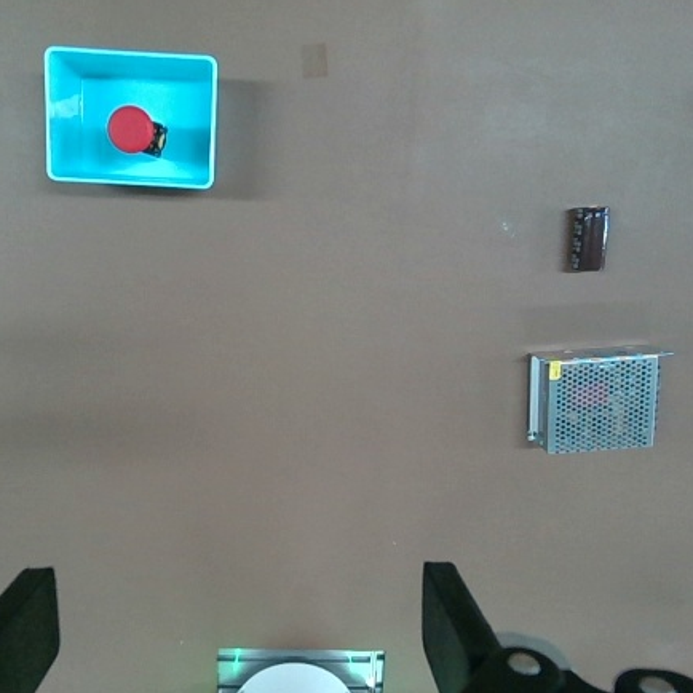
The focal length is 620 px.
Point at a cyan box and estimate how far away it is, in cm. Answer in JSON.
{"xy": [194, 115], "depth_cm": 58.4}
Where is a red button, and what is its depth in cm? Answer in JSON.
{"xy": [131, 125], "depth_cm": 51.2}
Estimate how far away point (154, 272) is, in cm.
61.8
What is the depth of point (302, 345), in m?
0.636
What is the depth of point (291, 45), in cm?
57.4
